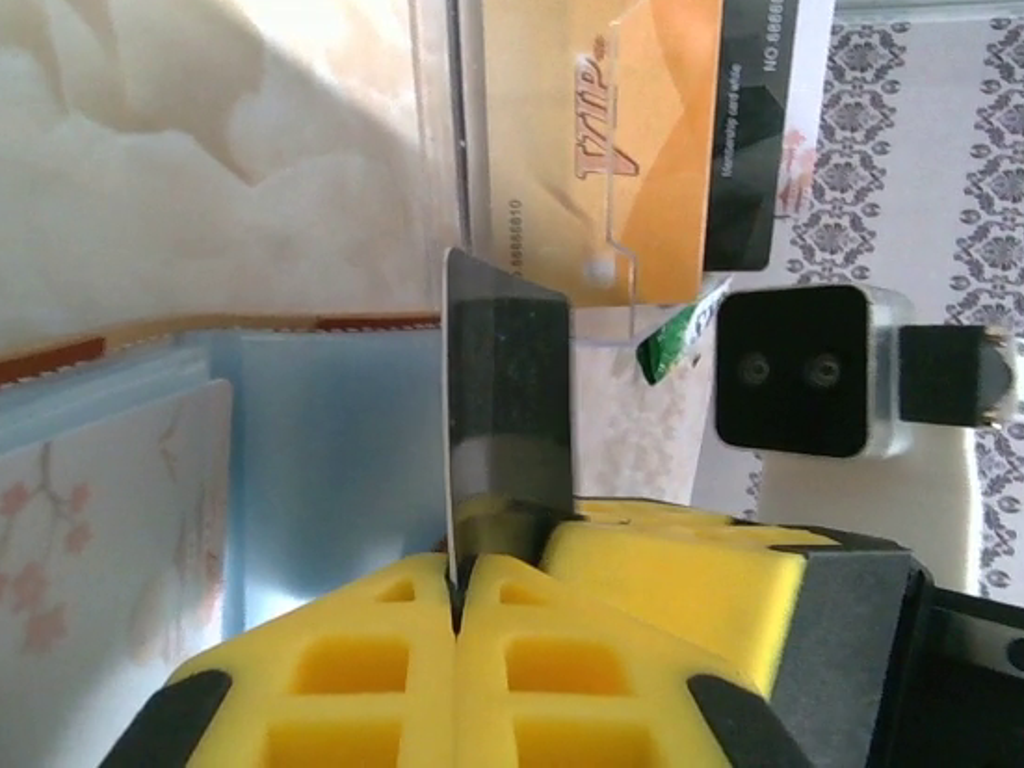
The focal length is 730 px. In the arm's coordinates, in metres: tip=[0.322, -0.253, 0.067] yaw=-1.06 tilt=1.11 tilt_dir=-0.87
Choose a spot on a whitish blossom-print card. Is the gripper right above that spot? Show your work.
Whitish blossom-print card: at (65, 558)
Where the gripper would land: (191, 507)
Error right in the picture ≈ -0.021 m
Error up in the picture ≈ 0.003 m
Picture right, in the arm's axes = (cos(yaw), sin(yaw)) = (cos(-1.06), sin(-1.06)) = (0.489, -0.872)
Picture up, in the arm's axes = (-sin(yaw), cos(yaw)) = (0.872, 0.489)
Move = error right × picture right + error up × picture up = -0.021 × (0.489, -0.872) + 0.003 × (0.872, 0.489) = (-0.008, 0.020) m
New position = tip + move = (0.322, -0.253) + (-0.008, 0.020) = (0.314, -0.233) m
Length of the move = √((-0.008)² + 0.020²) = 0.022 m
Lined up (within 0.02 m)? 0.022 ≥ 0.02, so no
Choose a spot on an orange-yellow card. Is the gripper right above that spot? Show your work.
Orange-yellow card: at (603, 10)
Where the gripper would land: (191, 507)
Error right in the picture ≈ 0.107 m
Error up in the picture ≈ 0.082 m
Picture right, in the arm's axes = (cos(yaw), sin(yaw)) = (cos(-1.06), sin(-1.06)) = (0.489, -0.872)
Picture up, in the arm's axes = (-sin(yaw), cos(yaw)) = (0.872, 0.489)
Move = error right × picture right + error up × picture up = 0.107 × (0.489, -0.872) + 0.082 × (0.872, 0.489) = (0.124, -0.053) m
New position = tip + move = (0.322, -0.253) + (0.124, -0.053) = (0.446, -0.306) m
Length of the move = √(0.124² + (-0.053)²) = 0.135 m
Lined up (within 0.02 m)? 0.135 ≥ 0.02, so no
